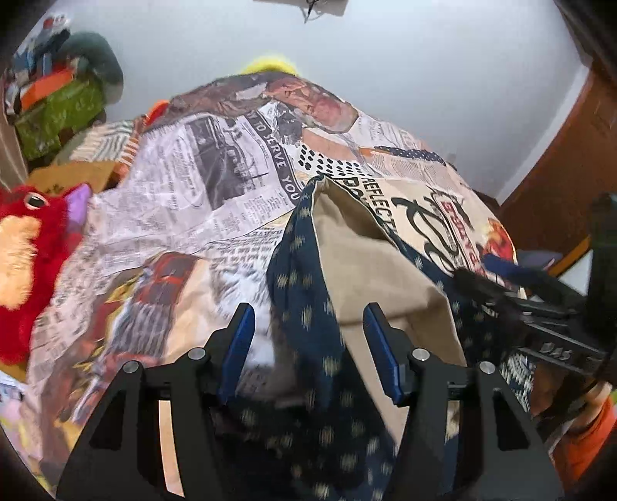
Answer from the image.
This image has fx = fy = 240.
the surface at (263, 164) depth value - 0.327 m
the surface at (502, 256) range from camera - 0.352 m
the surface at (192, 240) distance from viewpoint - 0.277 m
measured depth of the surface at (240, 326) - 0.092 m
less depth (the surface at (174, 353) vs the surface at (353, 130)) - the surface at (174, 353)
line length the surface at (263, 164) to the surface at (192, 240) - 0.148 m
